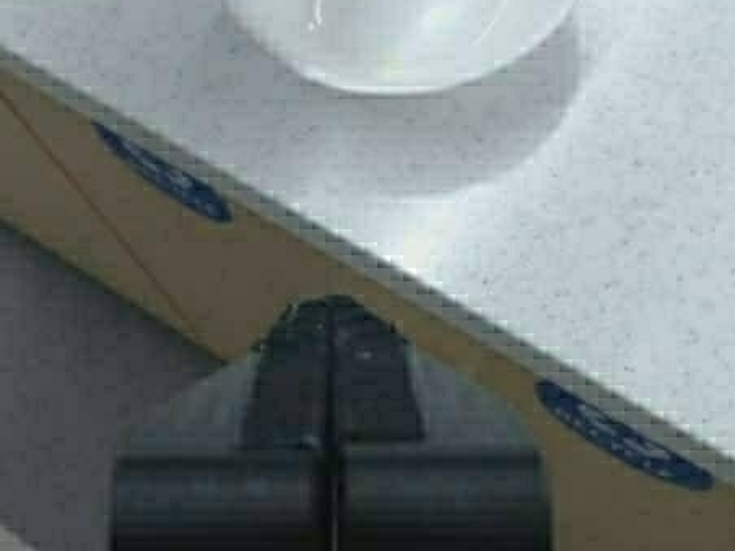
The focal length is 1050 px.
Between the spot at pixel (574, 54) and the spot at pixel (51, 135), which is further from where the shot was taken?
spot at pixel (51, 135)
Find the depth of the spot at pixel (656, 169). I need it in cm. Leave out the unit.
39.3
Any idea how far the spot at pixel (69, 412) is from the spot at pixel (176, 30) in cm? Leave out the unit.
96.4
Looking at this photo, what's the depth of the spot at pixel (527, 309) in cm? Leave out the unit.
39.3
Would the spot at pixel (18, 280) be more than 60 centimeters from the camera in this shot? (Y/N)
Y.
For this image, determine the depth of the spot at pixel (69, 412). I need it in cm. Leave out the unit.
132.5
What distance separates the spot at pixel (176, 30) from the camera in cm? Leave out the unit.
45.0
